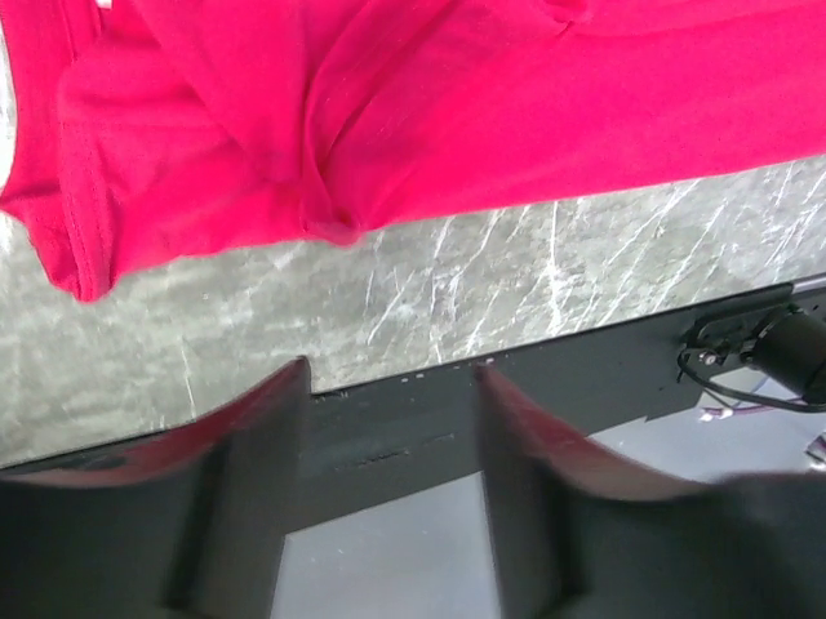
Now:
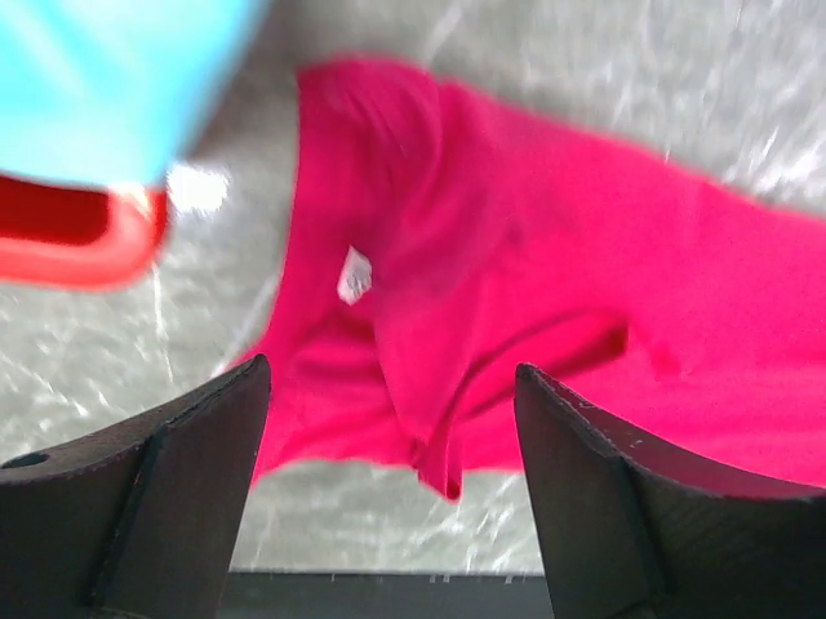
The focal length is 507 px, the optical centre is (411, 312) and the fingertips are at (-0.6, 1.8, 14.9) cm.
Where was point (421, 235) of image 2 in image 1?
out of view
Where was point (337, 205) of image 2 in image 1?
out of view
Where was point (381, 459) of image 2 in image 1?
[267, 233]
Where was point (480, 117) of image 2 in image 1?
out of view
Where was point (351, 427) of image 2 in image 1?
[200, 187]
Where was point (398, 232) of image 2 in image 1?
out of view
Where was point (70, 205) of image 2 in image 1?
out of view
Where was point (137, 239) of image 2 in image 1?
out of view
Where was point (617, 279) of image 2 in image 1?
out of view
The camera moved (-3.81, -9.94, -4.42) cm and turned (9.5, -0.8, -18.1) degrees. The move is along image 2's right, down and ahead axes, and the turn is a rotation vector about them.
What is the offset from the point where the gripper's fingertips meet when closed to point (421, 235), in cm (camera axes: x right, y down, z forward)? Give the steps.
Same point in image 1: out of view, so can't triangulate
Depth ≈ 19.2 cm
Right of the camera = (x − centre x) × depth / focal length = (421 − 411) × 19.2 / 507 = 0.4 cm
Down from the camera = (y − centre y) × depth / focal length = (235 − 312) × 19.2 / 507 = -2.9 cm
From the fingertips = (right, down, depth) − fingertips = (0.4, -2.9, 19.2) − (-0.6, 1.8, 14.9) = (1.0, -4.7, 4.3) cm
Between the fingers? no
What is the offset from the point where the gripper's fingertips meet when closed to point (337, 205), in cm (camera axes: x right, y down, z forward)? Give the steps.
Same point in image 1: out of view, so can't triangulate
Depth ≈ 21.5 cm
Right of the camera = (x − centre x) × depth / focal length = (337 − 411) × 21.5 / 507 = -3.1 cm
Down from the camera = (y − centre y) × depth / focal length = (205 − 312) × 21.5 / 507 = -4.5 cm
From the fingertips = (right, down, depth) − fingertips = (-3.1, -4.5, 21.5) − (-0.6, 1.8, 14.9) = (-2.5, -6.3, 6.6) cm
Between the fingers? no
